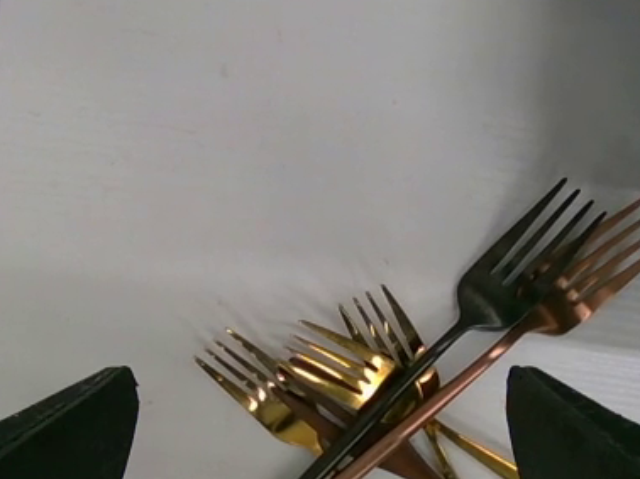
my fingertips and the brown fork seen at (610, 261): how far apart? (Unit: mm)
Something like 142 mm.

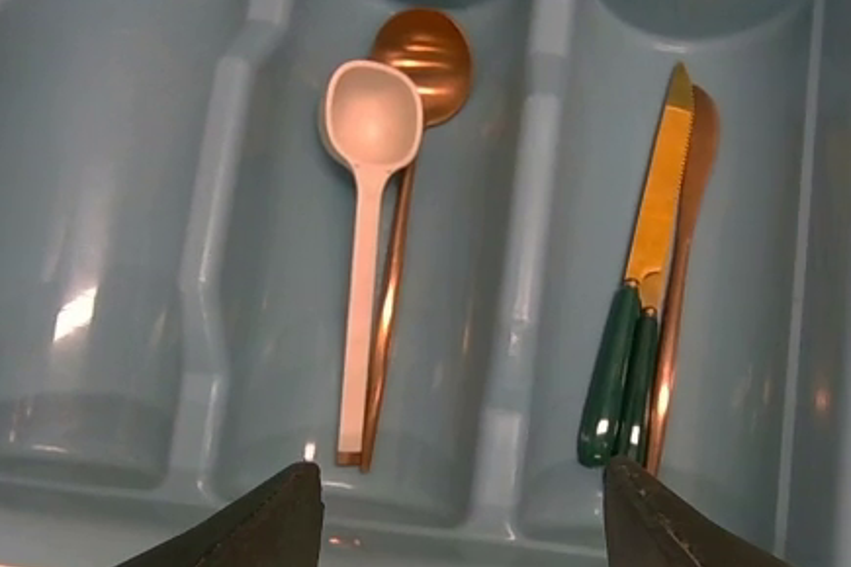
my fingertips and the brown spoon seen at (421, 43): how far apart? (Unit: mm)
Something like 255 mm.

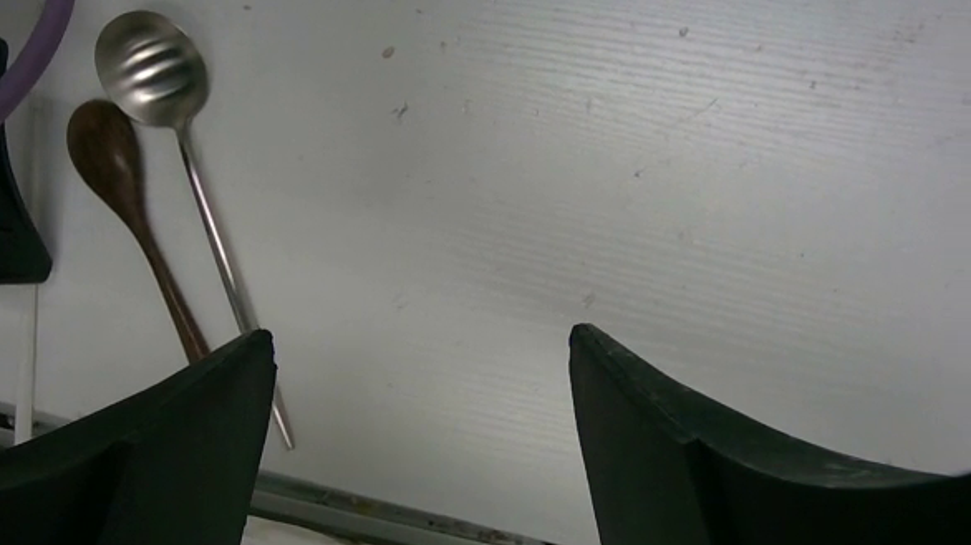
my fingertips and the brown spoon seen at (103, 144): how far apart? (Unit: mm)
Something like 227 mm.

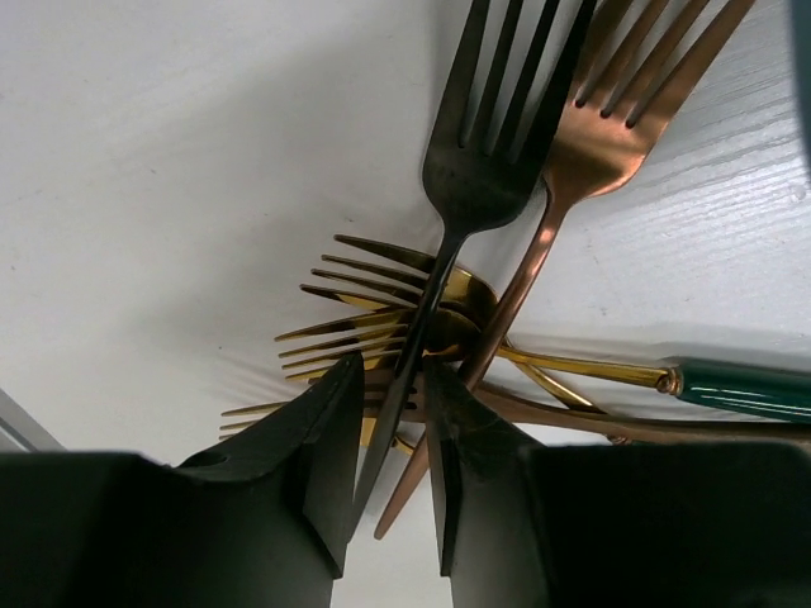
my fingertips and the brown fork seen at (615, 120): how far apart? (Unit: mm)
Something like 88 mm.

